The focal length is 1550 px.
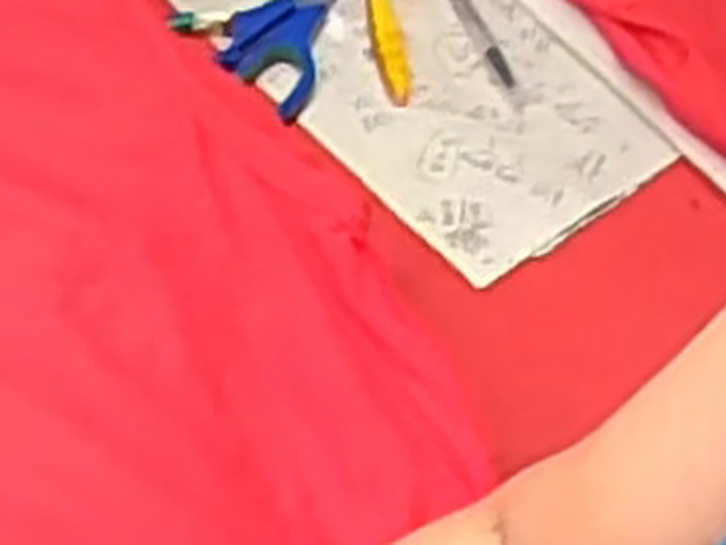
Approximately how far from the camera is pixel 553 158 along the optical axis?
693mm

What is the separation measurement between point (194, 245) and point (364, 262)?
6.3 centimetres

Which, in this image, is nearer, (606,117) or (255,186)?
(255,186)

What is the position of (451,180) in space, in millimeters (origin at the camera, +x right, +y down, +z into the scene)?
(39, -40, 677)

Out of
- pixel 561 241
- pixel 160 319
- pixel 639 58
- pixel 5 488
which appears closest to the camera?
pixel 5 488

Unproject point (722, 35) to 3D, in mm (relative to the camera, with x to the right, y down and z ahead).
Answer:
(177, -117, 759)

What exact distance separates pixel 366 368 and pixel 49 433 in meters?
0.117

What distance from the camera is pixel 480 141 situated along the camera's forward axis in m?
0.695

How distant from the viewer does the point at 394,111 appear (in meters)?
0.699

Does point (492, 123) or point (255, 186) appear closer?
point (255, 186)

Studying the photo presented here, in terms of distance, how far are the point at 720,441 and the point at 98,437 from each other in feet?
0.759

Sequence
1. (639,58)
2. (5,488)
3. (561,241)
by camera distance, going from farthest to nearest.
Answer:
(639,58), (561,241), (5,488)

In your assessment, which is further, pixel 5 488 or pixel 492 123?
pixel 492 123

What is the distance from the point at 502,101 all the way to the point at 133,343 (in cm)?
26.1

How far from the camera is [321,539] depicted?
506 mm

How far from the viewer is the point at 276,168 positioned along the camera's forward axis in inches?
22.93

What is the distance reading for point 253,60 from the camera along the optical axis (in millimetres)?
696

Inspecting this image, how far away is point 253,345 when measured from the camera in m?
0.538

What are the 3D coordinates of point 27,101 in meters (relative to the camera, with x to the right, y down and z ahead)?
(-0.123, -0.063, 0.567)

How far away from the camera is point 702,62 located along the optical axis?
74.3cm

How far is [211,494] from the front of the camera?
49.9 cm

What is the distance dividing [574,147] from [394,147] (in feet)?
0.271

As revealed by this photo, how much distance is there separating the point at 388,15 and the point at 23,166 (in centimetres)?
25.1
